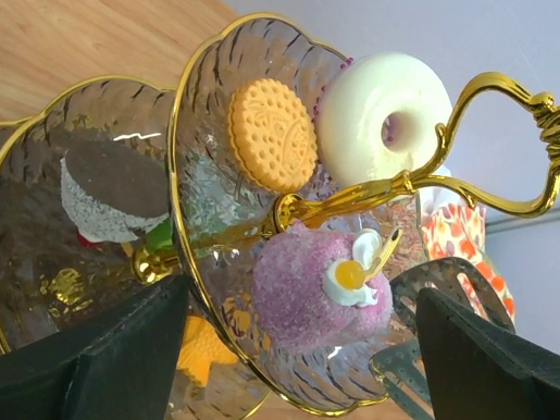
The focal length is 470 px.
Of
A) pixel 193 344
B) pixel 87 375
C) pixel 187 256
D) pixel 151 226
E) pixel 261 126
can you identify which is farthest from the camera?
pixel 193 344

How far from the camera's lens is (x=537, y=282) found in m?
0.960

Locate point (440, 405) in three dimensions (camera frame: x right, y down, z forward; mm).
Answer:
(41, 50, 115)

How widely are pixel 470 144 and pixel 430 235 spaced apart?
17.0 centimetres

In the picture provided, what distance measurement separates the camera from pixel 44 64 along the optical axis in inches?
14.72

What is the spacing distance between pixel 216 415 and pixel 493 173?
2.539ft

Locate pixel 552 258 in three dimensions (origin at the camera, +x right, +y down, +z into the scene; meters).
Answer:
(0.577, 0.102, 0.955)

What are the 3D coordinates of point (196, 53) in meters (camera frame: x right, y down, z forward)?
(-0.026, -0.049, 0.153)

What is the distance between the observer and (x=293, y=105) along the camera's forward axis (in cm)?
20.1

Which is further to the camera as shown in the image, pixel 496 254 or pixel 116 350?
pixel 496 254

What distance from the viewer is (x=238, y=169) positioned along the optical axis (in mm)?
176

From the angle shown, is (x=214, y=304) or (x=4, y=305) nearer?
(x=214, y=304)

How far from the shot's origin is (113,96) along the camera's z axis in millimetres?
248

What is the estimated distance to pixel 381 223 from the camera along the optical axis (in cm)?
20.7

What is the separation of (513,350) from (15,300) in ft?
0.637

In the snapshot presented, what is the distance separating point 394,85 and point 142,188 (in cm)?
12.9

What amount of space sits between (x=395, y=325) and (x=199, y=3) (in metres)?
0.447

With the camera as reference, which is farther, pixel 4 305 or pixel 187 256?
pixel 4 305

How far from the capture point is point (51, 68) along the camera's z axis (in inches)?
14.89

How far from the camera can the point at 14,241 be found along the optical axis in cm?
20.5

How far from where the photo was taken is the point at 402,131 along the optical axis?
211mm

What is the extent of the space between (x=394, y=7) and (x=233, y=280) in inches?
18.68

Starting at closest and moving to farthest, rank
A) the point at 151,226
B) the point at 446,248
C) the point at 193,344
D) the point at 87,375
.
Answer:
the point at 87,375 < the point at 151,226 < the point at 193,344 < the point at 446,248
